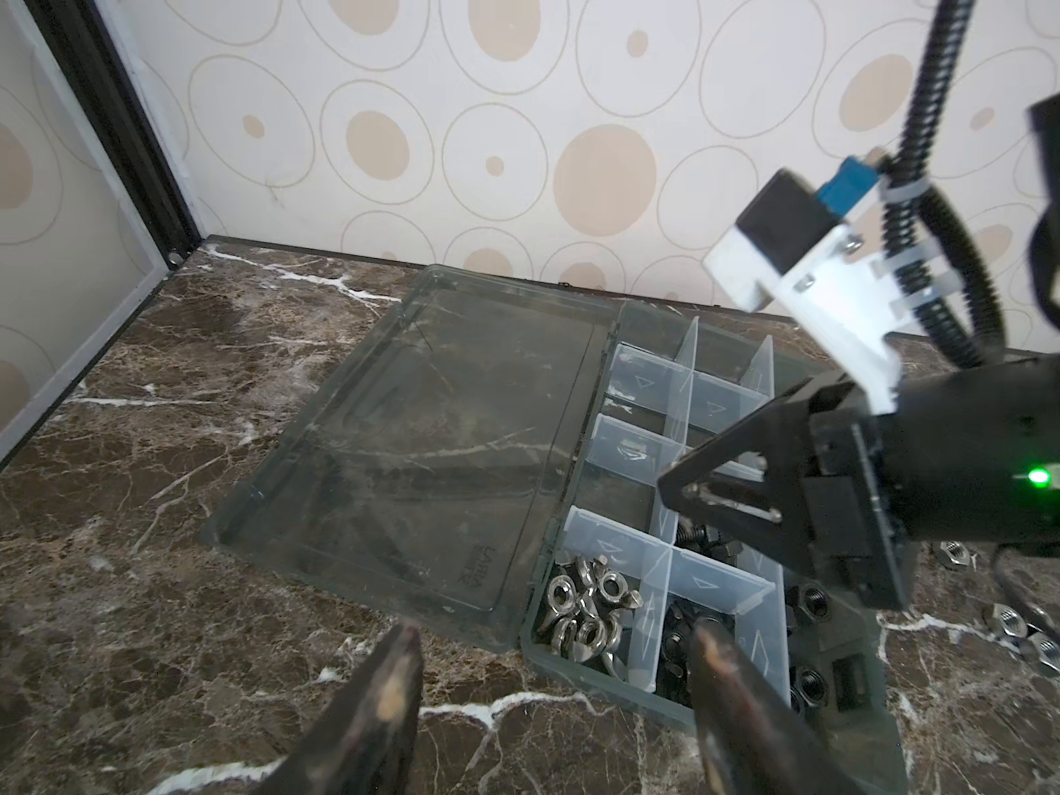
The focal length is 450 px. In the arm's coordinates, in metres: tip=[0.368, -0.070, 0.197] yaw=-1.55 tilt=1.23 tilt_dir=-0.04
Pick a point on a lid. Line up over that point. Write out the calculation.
Lid: at (397, 503)
Going straight down, the gripper lands at: (491, 759)
Gap right in the image ~ -0.077 m
Gap up in the image ~ 0.132 m
Image right, in the arm's axes = (cos(yaw), sin(yaw)) = (cos(-1.55), sin(-1.55)) = (0.021, -1.000)
Image up, in the arm's axes = (-sin(yaw), cos(yaw)) = (1.000, 0.021)
Move = gap right * image right + gap up * image up = -0.077 * (0.021, -1.000) + 0.132 * (1.000, 0.021) = (0.130, 0.080) m
Target = tip + move = (0.368, -0.070) + (0.130, 0.080) = (0.498, 0.010) m
Distance to move = sqrt(0.130**2 + 0.080**2) = 0.153 m
Lined up to begin with (within 0.02 m)? 0.153 >= 0.02, so no
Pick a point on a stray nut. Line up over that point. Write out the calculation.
Stray nut: at (954, 561)
Going straight down, the gripper lands at: (491, 759)
Gap right in the image ~ 0.347 m
Gap up in the image ~ 0.118 m
Image right, in the arm's axes = (cos(yaw), sin(yaw)) = (cos(-1.55), sin(-1.55)) = (0.021, -1.000)
Image up, in the arm's axes = (-sin(yaw), cos(yaw)) = (1.000, 0.021)
Move = gap right * image right + gap up * image up = 0.347 * (0.021, -1.000) + 0.118 * (1.000, 0.021) = (0.125, -0.345) m
Target = tip + move = (0.368, -0.070) + (0.125, -0.345) = (0.493, -0.415) m
Distance to move = sqrt(0.125**2 + (-0.345)**2) = 0.367 m
Lined up to begin with (within 0.02 m)? 0.367 >= 0.02, so no
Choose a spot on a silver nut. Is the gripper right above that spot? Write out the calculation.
Silver nut: at (1043, 652)
Going straight down, the gripper lands at: (491, 759)
Gap right in the image ~ 0.386 m
Gap up in the image ~ 0.061 m
Image right, in the arm's axes = (cos(yaw), sin(yaw)) = (cos(-1.55), sin(-1.55)) = (0.021, -1.000)
Image up, in the arm's axes = (-sin(yaw), cos(yaw)) = (1.000, 0.021)
Move = gap right * image right + gap up * image up = 0.386 * (0.021, -1.000) + 0.061 * (1.000, 0.021) = (0.069, -0.385) m
Target = tip + move = (0.368, -0.070) + (0.069, -0.385) = (0.437, -0.455) m
Distance to move = sqrt(0.069**2 + (-0.385)**2) = 0.391 m
Lined up (within 0.02 m)? 0.391 >= 0.02, so no
